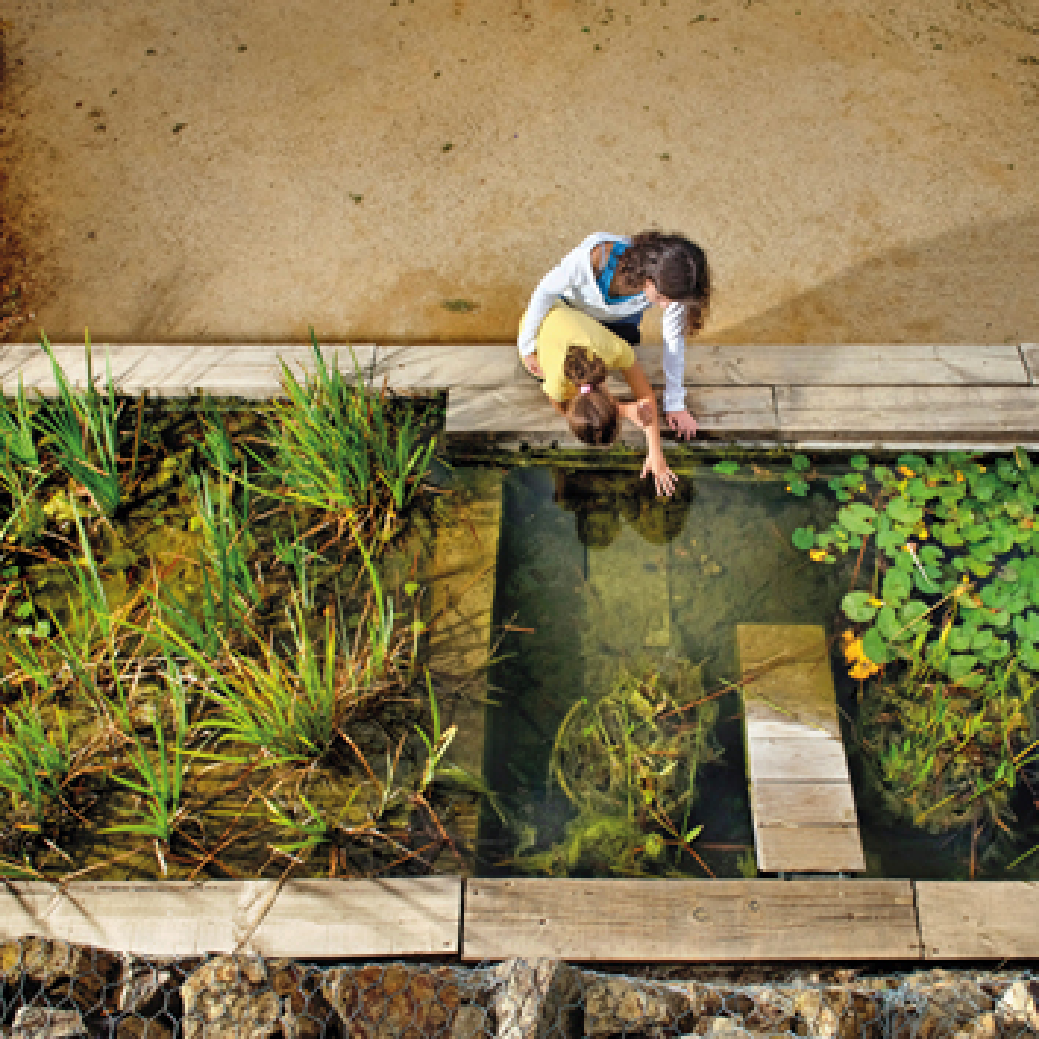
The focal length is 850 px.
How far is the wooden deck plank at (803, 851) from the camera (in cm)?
196.9
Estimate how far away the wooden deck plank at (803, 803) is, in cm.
202.3
